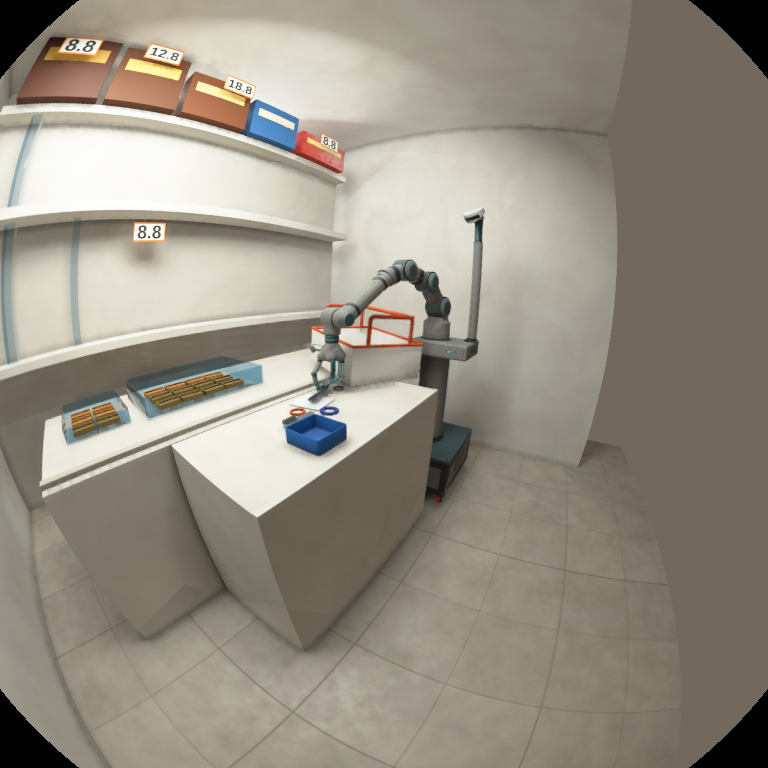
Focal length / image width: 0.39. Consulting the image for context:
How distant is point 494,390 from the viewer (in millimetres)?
2141

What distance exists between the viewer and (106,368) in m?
1.034

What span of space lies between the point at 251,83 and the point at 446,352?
2133mm

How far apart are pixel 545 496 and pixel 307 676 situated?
166.5 centimetres

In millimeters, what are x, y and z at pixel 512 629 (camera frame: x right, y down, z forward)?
(503, 960, 796)

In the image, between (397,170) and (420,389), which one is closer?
(420,389)

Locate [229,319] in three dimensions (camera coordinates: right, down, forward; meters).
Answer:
(-0.942, -0.393, 1.606)

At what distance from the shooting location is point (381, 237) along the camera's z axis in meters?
2.290

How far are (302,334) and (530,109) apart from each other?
2.475 metres

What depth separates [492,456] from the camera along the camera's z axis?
2.138 meters

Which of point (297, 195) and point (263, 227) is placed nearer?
point (263, 227)

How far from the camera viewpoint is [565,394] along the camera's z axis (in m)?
1.866

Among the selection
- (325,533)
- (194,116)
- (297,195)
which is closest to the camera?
(325,533)

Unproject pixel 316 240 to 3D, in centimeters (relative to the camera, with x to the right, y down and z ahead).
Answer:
(-55.7, -118.4, 220.1)

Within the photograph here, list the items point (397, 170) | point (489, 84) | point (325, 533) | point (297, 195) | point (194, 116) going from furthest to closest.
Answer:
point (397, 170)
point (297, 195)
point (489, 84)
point (194, 116)
point (325, 533)

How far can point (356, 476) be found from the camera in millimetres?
818

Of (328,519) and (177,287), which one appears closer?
(328,519)

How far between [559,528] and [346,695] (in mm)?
1364

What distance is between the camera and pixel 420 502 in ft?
4.816

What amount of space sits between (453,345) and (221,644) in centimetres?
168.5

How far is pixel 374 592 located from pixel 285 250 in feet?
7.184

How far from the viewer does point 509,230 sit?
178.5 cm

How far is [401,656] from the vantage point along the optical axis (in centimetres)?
72.8
